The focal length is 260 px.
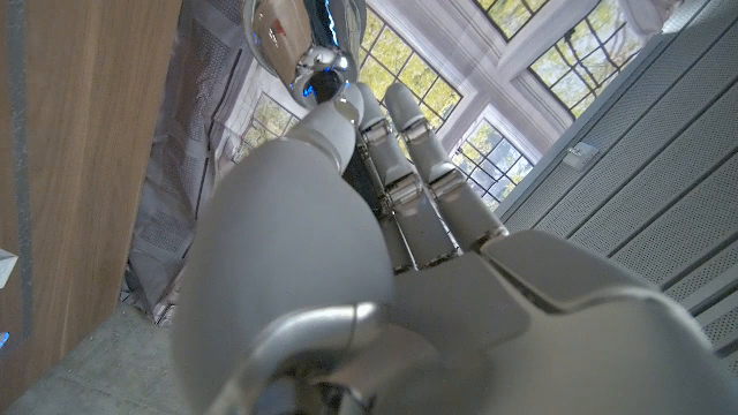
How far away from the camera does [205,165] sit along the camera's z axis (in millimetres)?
609

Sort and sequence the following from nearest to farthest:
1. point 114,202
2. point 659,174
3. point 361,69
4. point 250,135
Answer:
point 361,69
point 250,135
point 114,202
point 659,174

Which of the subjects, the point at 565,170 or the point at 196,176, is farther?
the point at 565,170

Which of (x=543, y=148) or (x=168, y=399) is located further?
(x=168, y=399)

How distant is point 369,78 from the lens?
0.510 meters

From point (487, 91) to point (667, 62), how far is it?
1.225 metres

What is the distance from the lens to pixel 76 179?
0.484 metres

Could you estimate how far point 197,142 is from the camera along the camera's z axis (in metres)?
0.581

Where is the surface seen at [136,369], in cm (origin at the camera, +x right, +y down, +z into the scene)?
(-72.5, 45.8, 82.1)

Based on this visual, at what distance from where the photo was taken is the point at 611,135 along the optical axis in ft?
4.018

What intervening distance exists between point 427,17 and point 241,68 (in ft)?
1.202

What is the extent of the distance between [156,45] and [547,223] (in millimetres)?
1620

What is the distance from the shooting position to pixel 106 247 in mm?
664

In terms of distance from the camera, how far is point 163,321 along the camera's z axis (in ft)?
2.813

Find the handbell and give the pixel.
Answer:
[302,42]

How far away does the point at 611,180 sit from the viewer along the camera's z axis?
114.6 cm

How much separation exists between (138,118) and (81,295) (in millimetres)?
473

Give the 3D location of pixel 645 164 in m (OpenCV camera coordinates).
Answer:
(1.179, -0.191, 1.071)
